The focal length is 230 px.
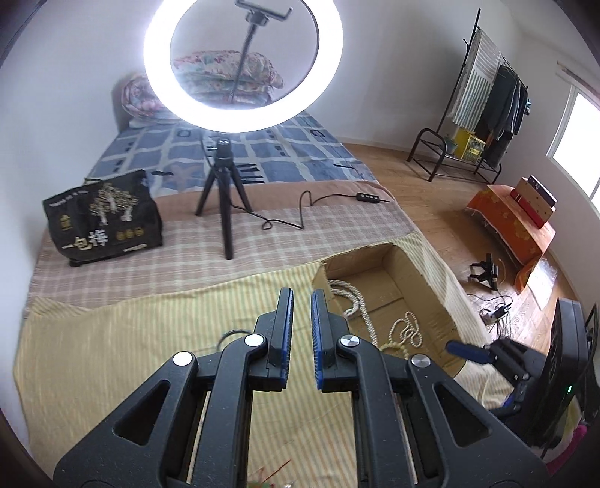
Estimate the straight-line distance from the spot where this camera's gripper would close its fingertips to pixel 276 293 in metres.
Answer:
0.24

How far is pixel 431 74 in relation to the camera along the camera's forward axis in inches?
56.14

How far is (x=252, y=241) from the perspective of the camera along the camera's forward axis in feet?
1.42

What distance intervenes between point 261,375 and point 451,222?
62.87 inches

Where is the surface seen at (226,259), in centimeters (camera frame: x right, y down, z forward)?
(-13.2, 4.0, 39.5)

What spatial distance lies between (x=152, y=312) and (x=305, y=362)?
24.1 cm

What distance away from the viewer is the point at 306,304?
35.8 centimetres

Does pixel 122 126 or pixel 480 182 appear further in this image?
pixel 480 182

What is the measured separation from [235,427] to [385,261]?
42.7 cm

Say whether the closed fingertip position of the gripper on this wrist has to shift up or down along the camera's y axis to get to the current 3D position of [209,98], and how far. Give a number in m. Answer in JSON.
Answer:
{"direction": "up", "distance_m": 0.224}

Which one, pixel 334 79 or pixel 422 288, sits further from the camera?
pixel 334 79

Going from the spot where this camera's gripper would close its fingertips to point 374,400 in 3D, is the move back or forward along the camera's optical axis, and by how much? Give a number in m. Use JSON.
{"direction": "back", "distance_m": 0.080}

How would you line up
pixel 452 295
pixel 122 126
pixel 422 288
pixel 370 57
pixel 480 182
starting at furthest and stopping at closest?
pixel 480 182 → pixel 370 57 → pixel 122 126 → pixel 452 295 → pixel 422 288

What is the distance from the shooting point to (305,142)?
875 millimetres

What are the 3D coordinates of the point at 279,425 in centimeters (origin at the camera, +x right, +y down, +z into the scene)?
(-2.7, 24.0, 22.1)

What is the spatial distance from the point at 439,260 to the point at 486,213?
4.245 feet

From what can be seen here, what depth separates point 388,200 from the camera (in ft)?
2.08

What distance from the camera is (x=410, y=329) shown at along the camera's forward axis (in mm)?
346

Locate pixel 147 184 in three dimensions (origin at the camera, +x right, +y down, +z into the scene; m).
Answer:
(-0.250, -0.085, 0.310)

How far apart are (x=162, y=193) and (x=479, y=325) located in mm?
808

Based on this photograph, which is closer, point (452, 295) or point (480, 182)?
point (452, 295)

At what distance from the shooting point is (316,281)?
1.183ft

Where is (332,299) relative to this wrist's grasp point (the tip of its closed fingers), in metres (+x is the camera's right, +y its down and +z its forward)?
(0.043, 0.051, 0.174)

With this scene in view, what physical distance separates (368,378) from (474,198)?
6.039ft

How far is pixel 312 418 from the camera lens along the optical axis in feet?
0.77

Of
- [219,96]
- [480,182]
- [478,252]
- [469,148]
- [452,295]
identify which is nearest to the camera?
[219,96]

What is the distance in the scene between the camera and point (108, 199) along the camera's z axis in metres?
0.28
